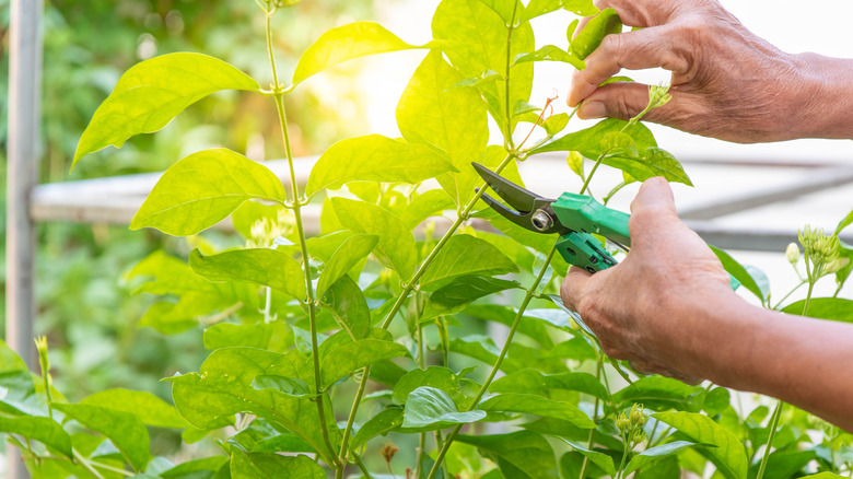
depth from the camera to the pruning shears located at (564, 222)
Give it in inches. ~28.5 inches.
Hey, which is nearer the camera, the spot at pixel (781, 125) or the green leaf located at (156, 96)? The green leaf located at (156, 96).
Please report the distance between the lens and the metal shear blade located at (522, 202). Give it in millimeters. ~737 millimeters.
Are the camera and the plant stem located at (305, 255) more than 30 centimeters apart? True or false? True.
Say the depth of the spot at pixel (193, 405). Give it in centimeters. ~69.5 centimeters.
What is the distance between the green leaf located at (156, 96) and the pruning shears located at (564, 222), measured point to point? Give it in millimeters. ~253 millimeters.
